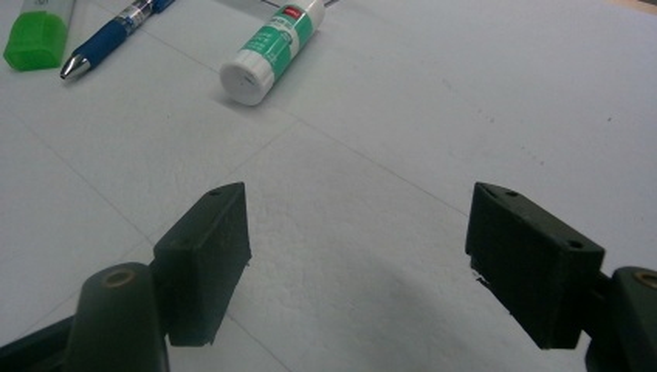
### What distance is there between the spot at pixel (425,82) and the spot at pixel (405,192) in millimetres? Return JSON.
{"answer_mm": 89}

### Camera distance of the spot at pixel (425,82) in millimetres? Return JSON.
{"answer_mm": 208}

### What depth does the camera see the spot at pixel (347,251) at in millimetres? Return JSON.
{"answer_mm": 134}

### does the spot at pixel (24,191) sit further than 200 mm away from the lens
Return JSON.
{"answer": false}

